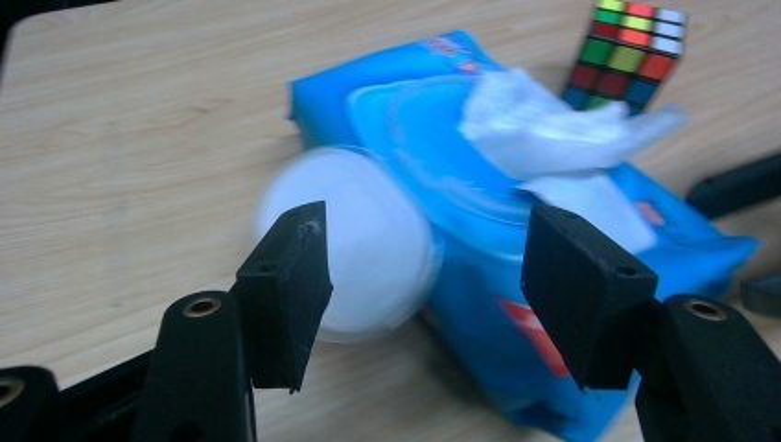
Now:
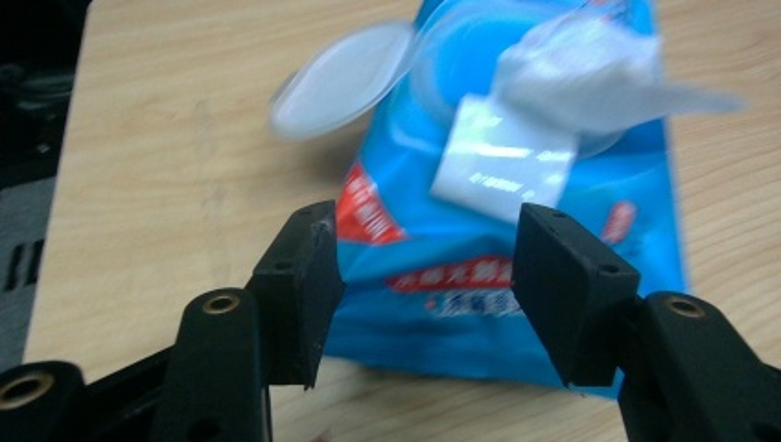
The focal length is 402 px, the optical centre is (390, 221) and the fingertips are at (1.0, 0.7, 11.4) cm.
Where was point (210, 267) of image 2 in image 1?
[110, 269]
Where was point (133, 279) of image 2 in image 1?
[38, 282]
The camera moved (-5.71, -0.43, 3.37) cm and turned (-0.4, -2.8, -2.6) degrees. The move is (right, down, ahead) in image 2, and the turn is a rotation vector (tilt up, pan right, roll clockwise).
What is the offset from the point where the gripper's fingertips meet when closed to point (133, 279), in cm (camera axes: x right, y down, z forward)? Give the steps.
Match in image 1: (38, 282)
Lens distortion: small
Corrected for the turn = (38, 282) rotated by (0.4, 2.8, 2.6) degrees = (69, 262)
Shift in x = 69 - 133 = -64 px
Pixels from centre = 69 - 390 = -321 px
Depth = (focal length * move right - pixels from centre * move ahead) / shift = (402 * (-5.71) - (-321) * 3.37) / (-64) = (-2295.42 - (-1081.77)) / (-64) = -1213.65 / (-64) = 19.0 cm
Right of the camera ≈ -12.3 cm
Down from the camera ≈ 2.8 cm
From the fingertips = (right, down, depth) - fingertips = (-12.3, 2.8, 19.0) - (1.0, 0.7, 11.4) = (-13.3, 2.1, 7.6) cm
Is that point where the fingertips would close? no
